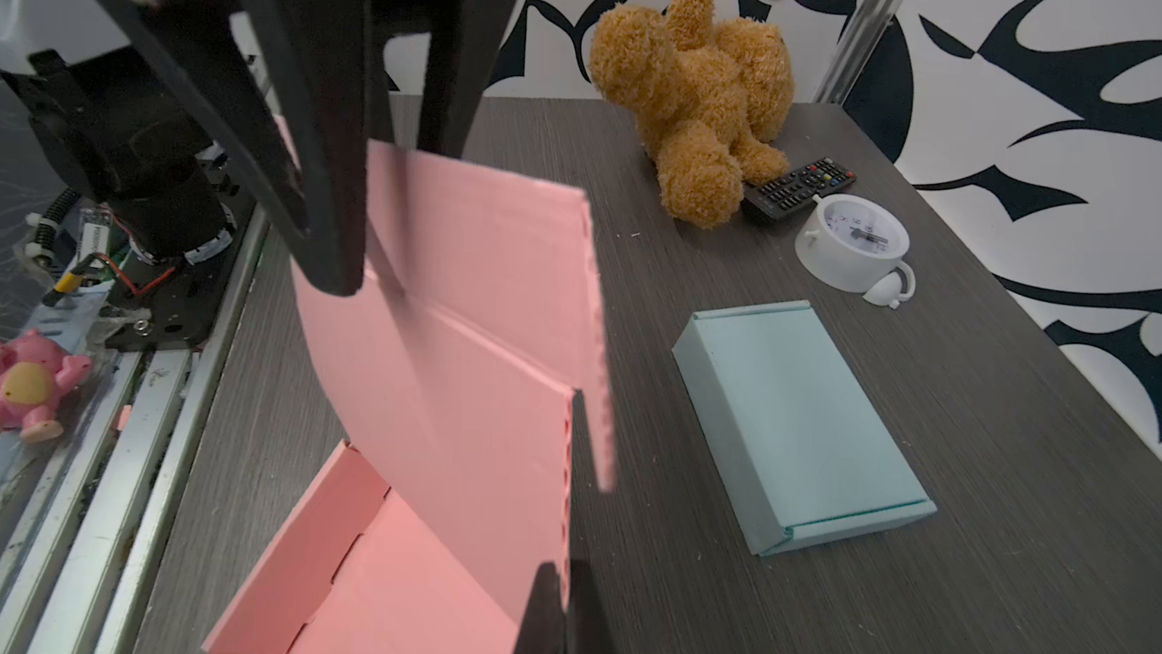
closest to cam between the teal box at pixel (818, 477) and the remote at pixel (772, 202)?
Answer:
The teal box
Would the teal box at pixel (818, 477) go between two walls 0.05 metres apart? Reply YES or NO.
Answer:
NO
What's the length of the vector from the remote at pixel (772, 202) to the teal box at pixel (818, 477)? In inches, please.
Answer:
11.4 inches
